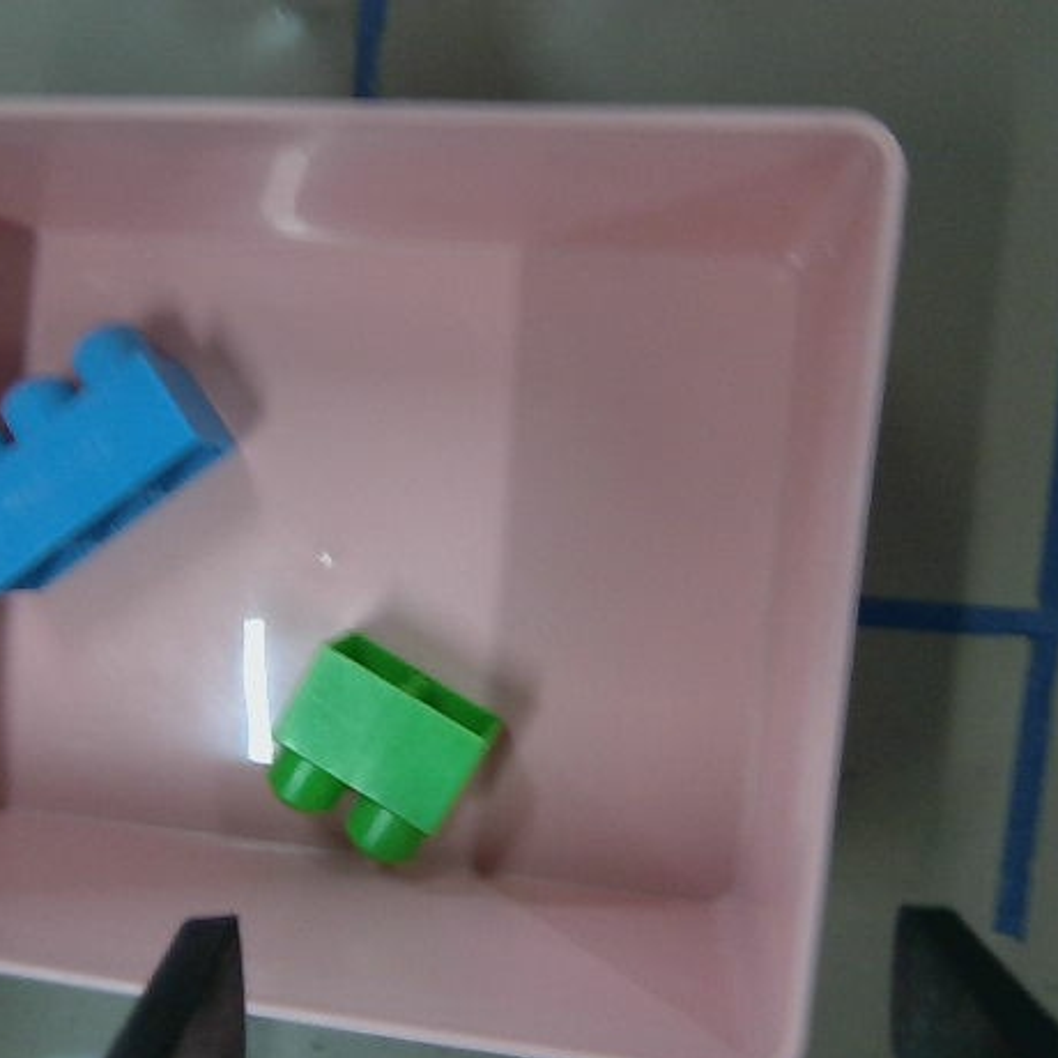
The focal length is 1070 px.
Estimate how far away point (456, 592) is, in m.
0.382
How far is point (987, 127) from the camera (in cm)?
35.2
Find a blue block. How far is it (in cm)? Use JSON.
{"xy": [97, 449], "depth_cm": 35.5}
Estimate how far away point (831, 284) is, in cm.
31.2
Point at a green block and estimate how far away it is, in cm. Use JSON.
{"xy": [373, 725], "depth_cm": 35.1}
